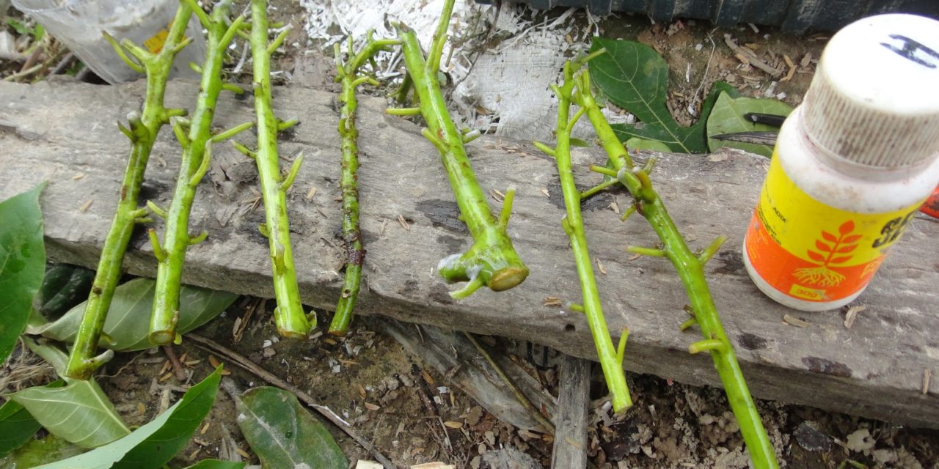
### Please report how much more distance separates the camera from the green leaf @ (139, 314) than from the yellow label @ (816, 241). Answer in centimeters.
approx. 11.9 cm

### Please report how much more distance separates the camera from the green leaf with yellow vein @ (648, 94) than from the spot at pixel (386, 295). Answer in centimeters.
approx. 10.5 cm

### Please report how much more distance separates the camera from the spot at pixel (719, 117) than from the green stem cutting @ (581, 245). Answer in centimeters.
approx. 11.6 cm

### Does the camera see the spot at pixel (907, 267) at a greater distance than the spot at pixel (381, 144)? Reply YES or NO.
NO

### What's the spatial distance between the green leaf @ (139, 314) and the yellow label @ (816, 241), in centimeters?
approx. 32.4 cm

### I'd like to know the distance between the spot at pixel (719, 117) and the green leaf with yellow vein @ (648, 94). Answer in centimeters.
approx. 4.3 cm

